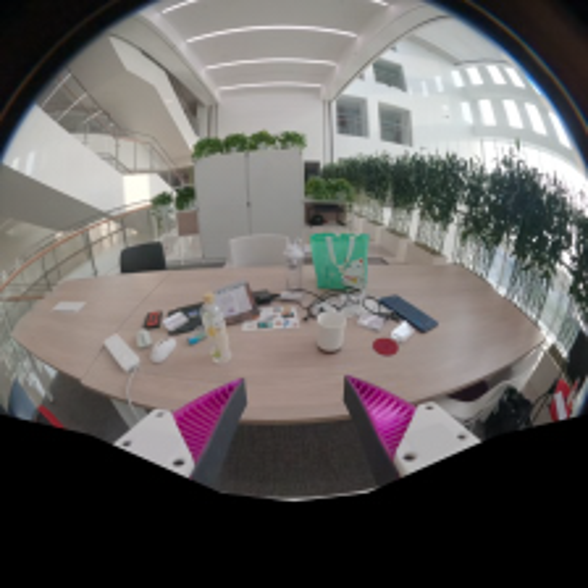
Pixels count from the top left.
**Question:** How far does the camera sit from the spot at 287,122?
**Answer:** 6.692 meters

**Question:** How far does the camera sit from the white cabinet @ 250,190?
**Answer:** 3.011 meters

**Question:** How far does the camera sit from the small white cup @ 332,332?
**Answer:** 0.657 meters

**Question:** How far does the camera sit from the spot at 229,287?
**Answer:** 1.040 meters

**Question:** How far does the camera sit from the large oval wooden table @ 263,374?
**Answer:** 0.622 meters

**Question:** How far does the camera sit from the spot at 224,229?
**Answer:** 3.222 meters

